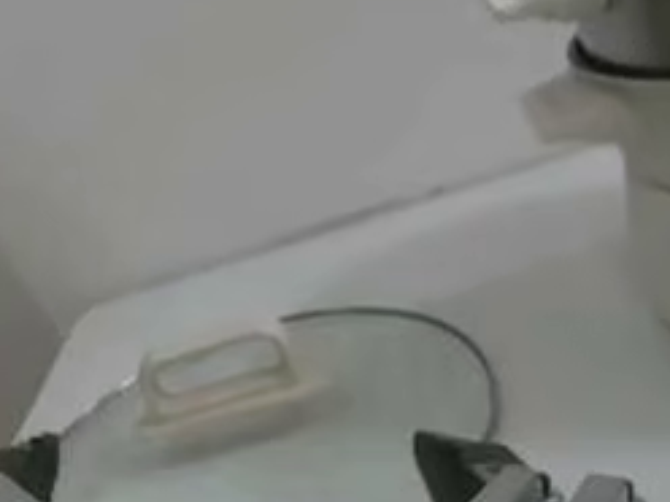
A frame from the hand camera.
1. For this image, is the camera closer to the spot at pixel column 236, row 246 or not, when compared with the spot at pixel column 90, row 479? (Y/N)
N
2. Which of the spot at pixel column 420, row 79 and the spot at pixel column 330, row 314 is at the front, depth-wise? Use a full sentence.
Comparing how far the spot at pixel column 420, row 79 and the spot at pixel column 330, row 314 are from the camera, the nearer is the spot at pixel column 330, row 314.
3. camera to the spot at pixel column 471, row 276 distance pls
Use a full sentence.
The spot at pixel column 471, row 276 lies at roughly 24.3 inches from the camera.
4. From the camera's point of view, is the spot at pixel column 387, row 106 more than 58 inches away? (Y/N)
N
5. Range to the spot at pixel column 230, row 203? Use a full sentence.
From the viewpoint of this photo, the spot at pixel column 230, row 203 is 30.7 inches away.
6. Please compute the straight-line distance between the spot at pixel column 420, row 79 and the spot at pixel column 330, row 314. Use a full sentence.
Measured point to point, the spot at pixel column 420, row 79 and the spot at pixel column 330, row 314 are 9.4 inches apart.
